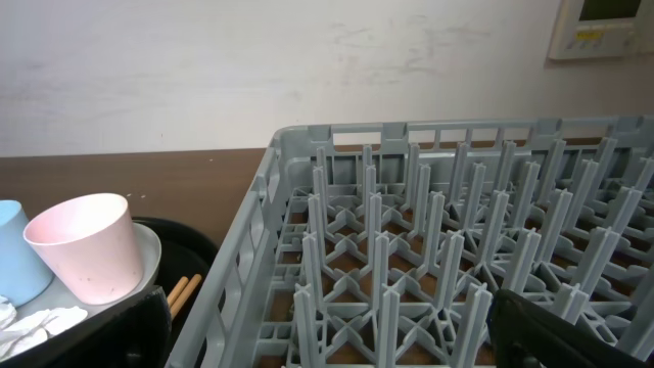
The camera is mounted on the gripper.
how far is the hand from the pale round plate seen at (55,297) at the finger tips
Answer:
roughly 361 millimeters
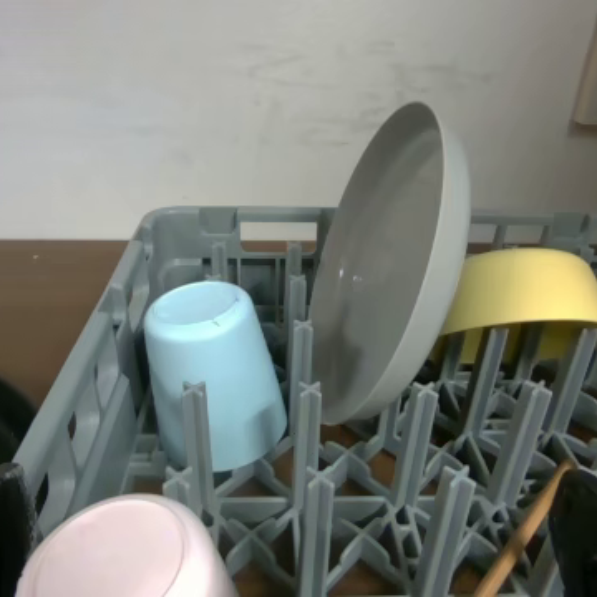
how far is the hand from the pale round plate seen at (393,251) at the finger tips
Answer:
roughly 265 millimeters
